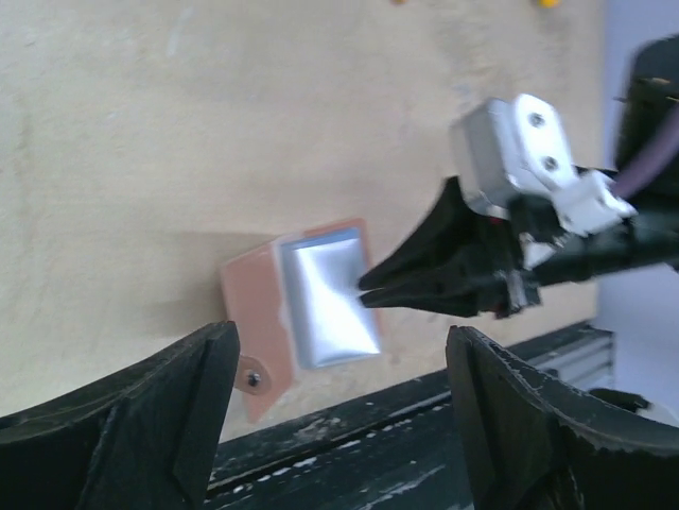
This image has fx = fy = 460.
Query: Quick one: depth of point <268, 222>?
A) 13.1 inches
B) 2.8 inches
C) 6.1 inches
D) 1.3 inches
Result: A
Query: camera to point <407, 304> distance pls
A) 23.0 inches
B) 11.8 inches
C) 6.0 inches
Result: B
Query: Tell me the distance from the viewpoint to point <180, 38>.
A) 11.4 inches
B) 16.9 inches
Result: A
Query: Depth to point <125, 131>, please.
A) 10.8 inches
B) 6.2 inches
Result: A
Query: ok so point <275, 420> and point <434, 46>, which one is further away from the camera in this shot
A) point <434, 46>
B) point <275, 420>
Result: A
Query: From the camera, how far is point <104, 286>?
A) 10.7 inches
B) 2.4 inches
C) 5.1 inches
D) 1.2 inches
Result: A
